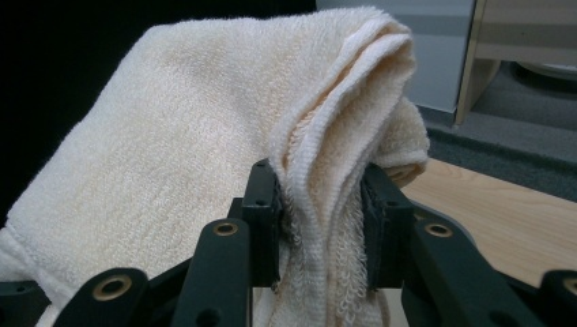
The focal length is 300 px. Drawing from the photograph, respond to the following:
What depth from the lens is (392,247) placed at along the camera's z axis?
2.94 inches

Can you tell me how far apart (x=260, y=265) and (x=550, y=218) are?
0.378 m

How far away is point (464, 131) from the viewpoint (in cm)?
129.9

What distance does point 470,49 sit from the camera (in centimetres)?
113.0

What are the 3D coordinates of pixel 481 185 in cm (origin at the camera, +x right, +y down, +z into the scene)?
(24.1, 2.8, 36.6)

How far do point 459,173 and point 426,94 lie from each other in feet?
3.539

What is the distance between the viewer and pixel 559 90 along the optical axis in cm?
137.8

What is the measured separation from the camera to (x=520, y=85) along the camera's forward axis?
147.1 cm

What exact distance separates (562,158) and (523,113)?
1.005 ft

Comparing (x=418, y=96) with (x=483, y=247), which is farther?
(x=418, y=96)

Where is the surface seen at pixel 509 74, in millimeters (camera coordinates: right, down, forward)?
(1183, -474, 1566)

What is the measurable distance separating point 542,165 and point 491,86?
588mm

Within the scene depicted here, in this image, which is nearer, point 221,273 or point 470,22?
point 221,273

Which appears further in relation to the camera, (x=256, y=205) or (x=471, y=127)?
(x=471, y=127)

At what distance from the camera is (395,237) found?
7.4 cm

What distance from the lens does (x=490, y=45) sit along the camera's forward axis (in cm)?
109.0

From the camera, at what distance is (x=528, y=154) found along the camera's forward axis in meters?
1.137

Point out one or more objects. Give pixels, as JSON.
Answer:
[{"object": "towel", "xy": [204, 143]}]
